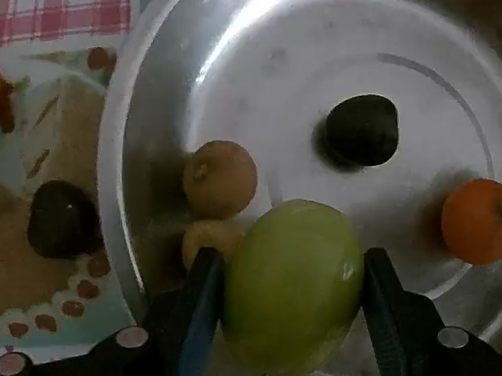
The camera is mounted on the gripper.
Question: Lowering the maximum range of a depth filter until one of the green fruit at pixel 294,285 or the dark fruit at pixel 361,130 is dropped, which goes first?
A: the green fruit
B: the dark fruit
Answer: B

Question: Would pushing the dark fruit at pixel 361,130 to the left, as seen from the camera, move it toward the orange at pixel 481,222?
A: no
B: yes
Answer: A

Question: An instruction says 'move ___ from the dark fruit at pixel 361,130 to reach the small brown fruit at pixel 220,180' in the camera's view. Which word would make it wrong, right or left?
A: left
B: right
Answer: B

Question: To drag the green fruit at pixel 294,285 away from the orange at pixel 481,222, should I pull it rightward in the picture?
A: no
B: yes
Answer: A

Question: Does reaching the dark fruit at pixel 361,130 with the camera take a longer move than reaching the green fruit at pixel 294,285?
A: yes
B: no
Answer: A

